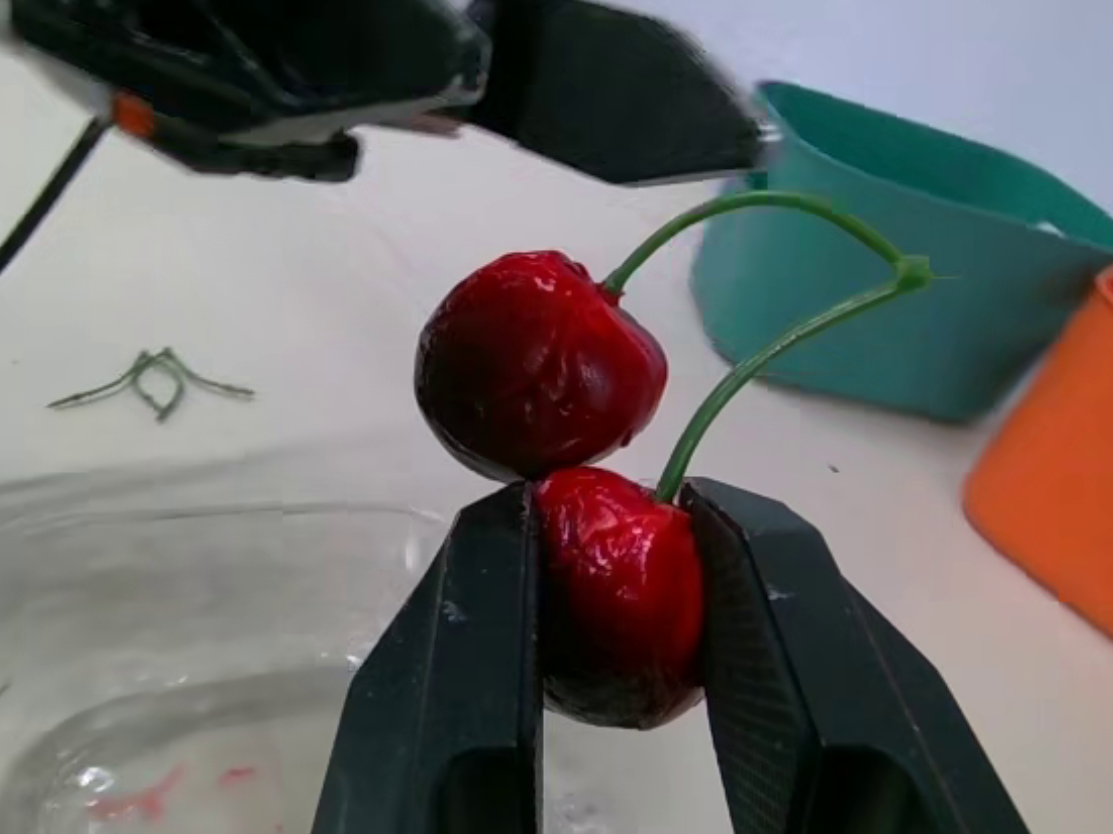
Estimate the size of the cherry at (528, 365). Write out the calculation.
True span ≈ 2.7 cm
Endpoints: (463, 282), (600, 457)
Span in pixels = √((600 - 463)² + (457 - 282)²) = 222 px
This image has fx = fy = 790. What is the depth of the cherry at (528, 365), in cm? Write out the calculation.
Depth = focal length × true span / span in pixels = 790 × 2.7 / 222 = 9.6 cm
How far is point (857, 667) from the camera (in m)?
0.063
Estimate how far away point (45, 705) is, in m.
0.239
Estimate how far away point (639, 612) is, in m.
0.079
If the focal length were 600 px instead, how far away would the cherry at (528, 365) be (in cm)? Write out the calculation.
Depth = focal length × true span / span in pixels = 600 × 2.7 / 222 = 7.3 cm
